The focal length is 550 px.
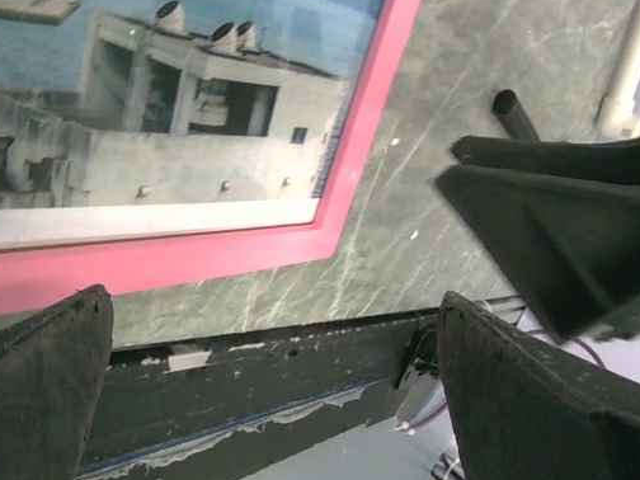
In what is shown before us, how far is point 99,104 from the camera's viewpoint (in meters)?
0.179

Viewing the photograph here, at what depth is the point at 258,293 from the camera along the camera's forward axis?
317 millimetres

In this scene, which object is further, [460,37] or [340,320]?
[340,320]

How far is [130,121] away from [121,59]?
22 mm

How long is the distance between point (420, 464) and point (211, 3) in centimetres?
74.9

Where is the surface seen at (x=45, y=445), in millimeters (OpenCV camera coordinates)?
(-54, 41, 106)

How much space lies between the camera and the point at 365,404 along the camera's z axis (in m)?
0.508

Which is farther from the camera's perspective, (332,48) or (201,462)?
(201,462)

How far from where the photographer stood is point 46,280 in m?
0.193

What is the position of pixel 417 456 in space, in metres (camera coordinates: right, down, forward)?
(0.133, 0.298, 0.763)

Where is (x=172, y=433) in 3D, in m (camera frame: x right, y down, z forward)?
(-0.085, 0.111, 0.312)

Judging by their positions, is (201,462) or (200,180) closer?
(200,180)

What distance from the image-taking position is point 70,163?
0.181 meters

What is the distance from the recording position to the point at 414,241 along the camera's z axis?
447mm

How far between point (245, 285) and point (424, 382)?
0.370 m

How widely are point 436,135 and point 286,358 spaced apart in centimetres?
18.8

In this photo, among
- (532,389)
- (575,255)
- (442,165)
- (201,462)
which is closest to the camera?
(532,389)

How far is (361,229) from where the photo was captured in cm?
37.1

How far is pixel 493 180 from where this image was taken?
0.215 metres

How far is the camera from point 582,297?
8.40 inches

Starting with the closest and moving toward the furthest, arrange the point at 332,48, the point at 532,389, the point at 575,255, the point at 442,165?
the point at 532,389 < the point at 575,255 < the point at 332,48 < the point at 442,165

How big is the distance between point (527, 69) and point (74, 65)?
395 mm

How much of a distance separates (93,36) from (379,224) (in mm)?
252
